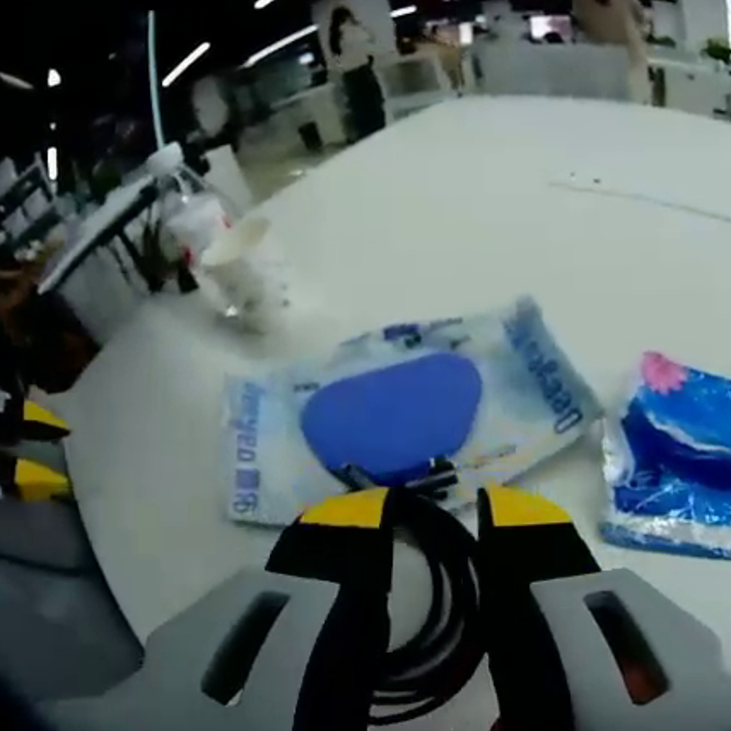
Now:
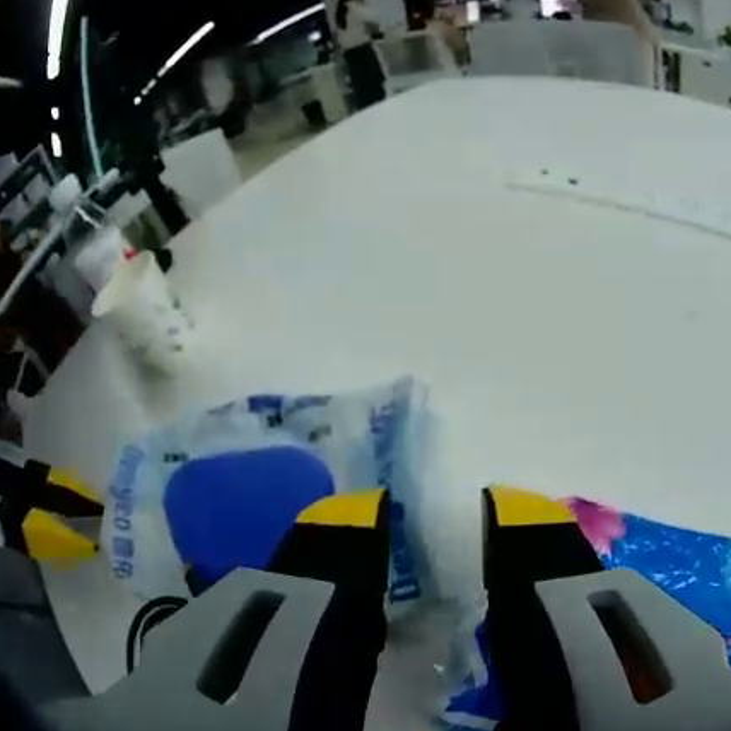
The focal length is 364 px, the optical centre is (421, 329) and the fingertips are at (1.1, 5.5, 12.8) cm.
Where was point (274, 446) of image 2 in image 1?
[417, 358]
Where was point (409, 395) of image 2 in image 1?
[534, 305]
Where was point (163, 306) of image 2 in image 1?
[280, 262]
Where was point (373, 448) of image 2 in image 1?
[510, 343]
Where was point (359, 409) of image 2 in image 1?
[492, 321]
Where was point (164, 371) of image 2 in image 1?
[266, 326]
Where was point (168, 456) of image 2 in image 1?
[298, 387]
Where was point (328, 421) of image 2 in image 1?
[466, 332]
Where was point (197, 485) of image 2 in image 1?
[335, 405]
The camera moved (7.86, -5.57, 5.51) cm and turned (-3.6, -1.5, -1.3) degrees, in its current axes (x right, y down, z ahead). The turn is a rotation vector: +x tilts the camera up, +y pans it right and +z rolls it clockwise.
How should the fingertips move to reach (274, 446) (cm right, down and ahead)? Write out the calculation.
Match in image 1: (417, 358)
Lens distortion: too large to triangulate
Depth ≈ 16.6 cm
Right of the camera ≈ -7.4 cm
Down from the camera ≈ 5.9 cm
Offset = (right, down, depth) - fingertips = (-7.4, 5.9, 16.6) - (1.1, 5.5, 12.8) = (-8.5, 0.4, 3.8) cm
If I closed now, would that point be between the fingertips? no
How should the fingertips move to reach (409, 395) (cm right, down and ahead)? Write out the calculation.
Match in image 1: (534, 305)
Lens distortion: small
Without the rotation = (534, 305) rotated by (3.6, 1.5, 1.3) degrees = (546, 284)
Disparity in x = 546 - 409 = 137 px
Pixels from centre = 546 - 421 = 125 px
Depth = (focal length * move right - pixels from centre * move ahead) / disparity = (364 * 7.86 - 125 * 5.51) / 137 = (2861.04 - 688.75) / 137 = 2172.29 / 137 = 15.9 cm
Right of the camera = (x - centre x) * depth / focal length = (409 - 421) * 15.9 / 364 = -0.5 cm
Down from the camera = (y - centre y) * depth / focal length = (395 - 329) * 15.9 / 364 = 2.9 cm
Offset = (right, down, depth) - fingertips = (-0.5, 2.9, 15.9) - (1.1, 5.5, 12.8) = (-1.6, -2.6, 3.1) cm
If I closed now, would that point be between the fingertips? no
